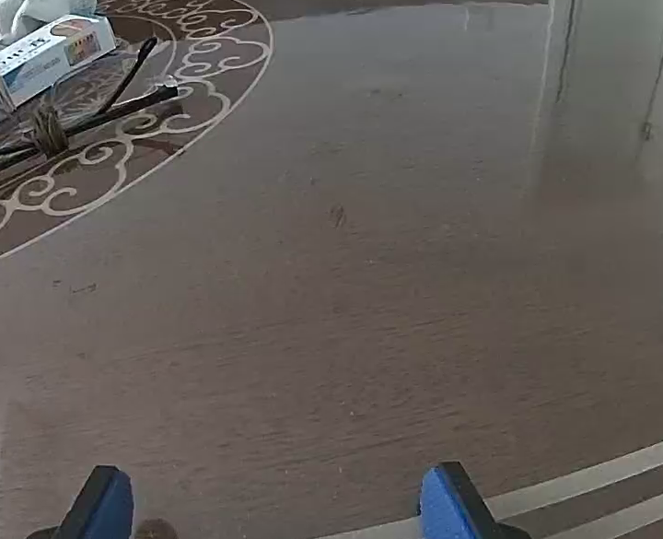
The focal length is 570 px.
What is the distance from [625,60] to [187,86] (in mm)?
243

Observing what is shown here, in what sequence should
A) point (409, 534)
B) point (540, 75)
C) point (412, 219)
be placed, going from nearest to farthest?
point (409, 534)
point (412, 219)
point (540, 75)

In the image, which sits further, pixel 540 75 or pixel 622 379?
pixel 540 75

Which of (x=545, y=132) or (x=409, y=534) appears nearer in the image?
(x=409, y=534)

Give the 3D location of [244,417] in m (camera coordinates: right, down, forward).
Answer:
(-0.022, 0.037, 0.139)

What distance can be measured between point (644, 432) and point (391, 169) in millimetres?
125

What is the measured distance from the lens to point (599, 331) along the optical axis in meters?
0.154

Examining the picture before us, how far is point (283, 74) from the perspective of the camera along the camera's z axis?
0.265 meters

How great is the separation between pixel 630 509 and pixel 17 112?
0.322 m

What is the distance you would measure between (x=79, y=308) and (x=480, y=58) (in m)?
0.225

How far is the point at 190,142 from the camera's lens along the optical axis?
227mm

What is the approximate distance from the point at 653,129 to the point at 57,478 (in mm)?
273

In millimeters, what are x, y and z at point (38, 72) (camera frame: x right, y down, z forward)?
(-158, -114, 270)

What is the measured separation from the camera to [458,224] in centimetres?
18.6

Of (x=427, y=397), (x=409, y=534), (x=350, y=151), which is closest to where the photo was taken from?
(x=409, y=534)

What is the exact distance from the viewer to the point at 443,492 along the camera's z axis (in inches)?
4.12

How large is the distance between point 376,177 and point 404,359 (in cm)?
7.9

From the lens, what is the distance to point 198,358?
152 mm

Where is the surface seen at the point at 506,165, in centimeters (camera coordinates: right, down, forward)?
(6.7, -4.1, 20.8)

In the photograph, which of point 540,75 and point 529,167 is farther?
point 540,75

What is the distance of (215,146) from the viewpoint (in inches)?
8.81

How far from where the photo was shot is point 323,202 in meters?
0.196

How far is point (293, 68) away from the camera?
0.882ft
